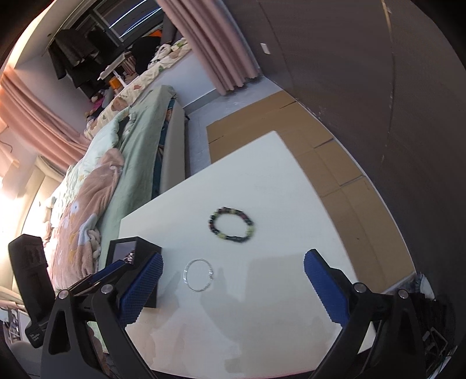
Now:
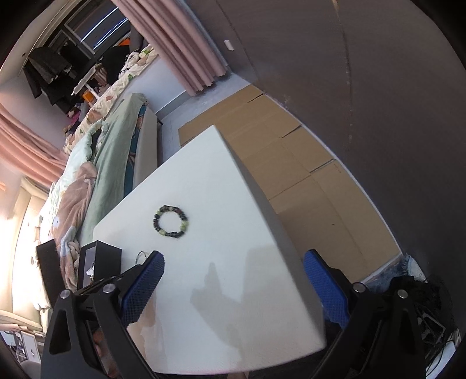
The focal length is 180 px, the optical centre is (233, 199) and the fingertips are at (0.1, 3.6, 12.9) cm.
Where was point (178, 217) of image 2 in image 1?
[243, 221]
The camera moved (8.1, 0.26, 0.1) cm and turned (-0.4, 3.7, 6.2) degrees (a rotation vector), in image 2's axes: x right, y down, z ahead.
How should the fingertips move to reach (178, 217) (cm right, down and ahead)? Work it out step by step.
In image 1: (243, 221)
Lens distortion: small
Without the rotation = (243, 221) rotated by (0.4, -3.7, -6.2) degrees = (234, 219)
Disparity in x = 234 − 178 = 56 px
Pixels from centre = 234 − 233 = 1 px
Depth = (focal length × move right − pixels from centre × move ahead) ÷ disparity = (180 × 8.1 − 1 × 0.1) ÷ 56 = (1458 − 0.1) ÷ 56 = 1457.9 ÷ 56 = 26.0 cm
Right of the camera ≈ -8.1 cm
Down from the camera ≈ 2.7 cm
From the fingertips = (right, down, depth) − fingertips = (-8.1, 2.7, 26.0) − (0.1, 3.6, 12.9) = (-8.2, -0.9, 13.1) cm
If I closed now, would that point be between the fingertips? no
